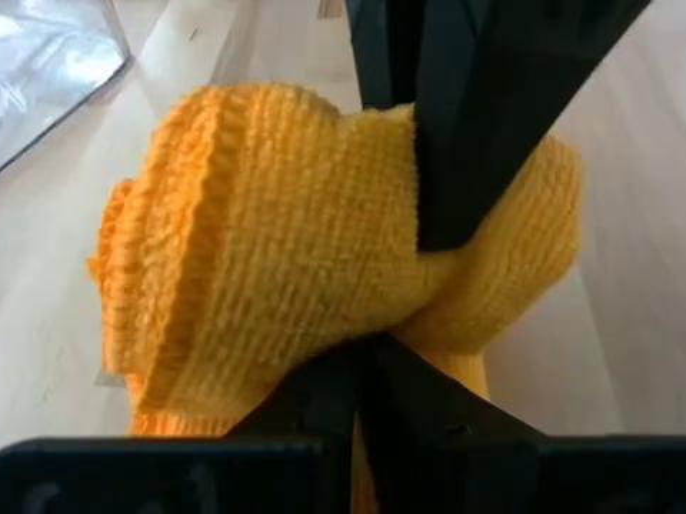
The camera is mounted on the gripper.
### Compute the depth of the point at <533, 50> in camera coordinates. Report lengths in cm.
6.4

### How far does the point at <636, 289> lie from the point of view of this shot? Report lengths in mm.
131

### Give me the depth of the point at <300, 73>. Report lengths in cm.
20.8

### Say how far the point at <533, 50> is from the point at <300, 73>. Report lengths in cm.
16.1

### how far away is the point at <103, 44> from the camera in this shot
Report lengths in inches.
9.7

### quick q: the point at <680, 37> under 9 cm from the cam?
No.

